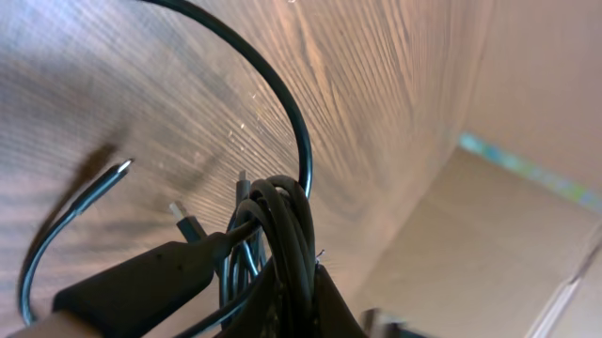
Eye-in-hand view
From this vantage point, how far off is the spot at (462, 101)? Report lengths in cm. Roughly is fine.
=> 73
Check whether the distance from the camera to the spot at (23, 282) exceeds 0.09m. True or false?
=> True.
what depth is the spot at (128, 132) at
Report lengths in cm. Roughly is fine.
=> 16
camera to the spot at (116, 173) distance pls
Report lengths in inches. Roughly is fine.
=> 6
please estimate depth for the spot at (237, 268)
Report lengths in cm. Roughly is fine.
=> 14
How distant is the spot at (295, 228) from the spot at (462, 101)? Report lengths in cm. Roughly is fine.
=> 77
